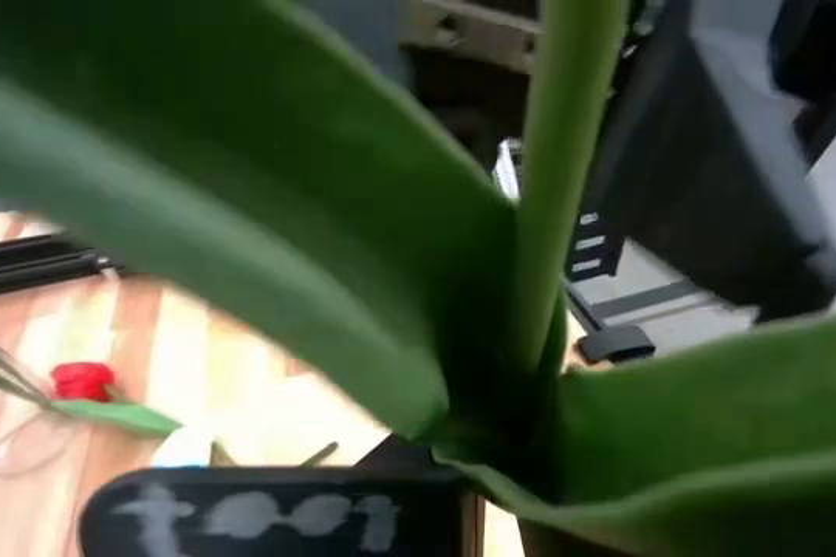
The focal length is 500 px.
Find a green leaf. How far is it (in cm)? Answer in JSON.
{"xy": [135, 418], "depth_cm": 35.8}
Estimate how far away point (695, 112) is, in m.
0.076
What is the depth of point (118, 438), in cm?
36.6
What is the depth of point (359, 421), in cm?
37.1
